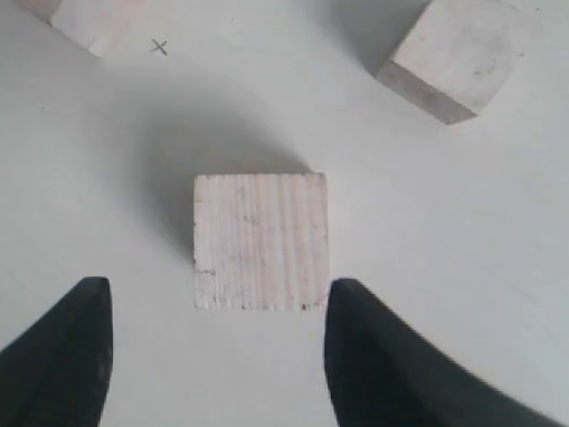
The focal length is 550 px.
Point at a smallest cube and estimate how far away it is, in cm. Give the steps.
Pixel: (454, 46)
Edge pixels: (415, 22), (504, 83)
Apparent size = √((504 − 415)² + (83 − 22)²) = 108 px
True size ≈ 3.8 cm
Distance from the camera = focal length × true size ÷ apparent size = 550 × 3.8 ÷ 108 = 19.4 cm
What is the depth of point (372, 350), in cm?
9.1
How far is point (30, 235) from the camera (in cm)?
26.8
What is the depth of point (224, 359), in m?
0.254
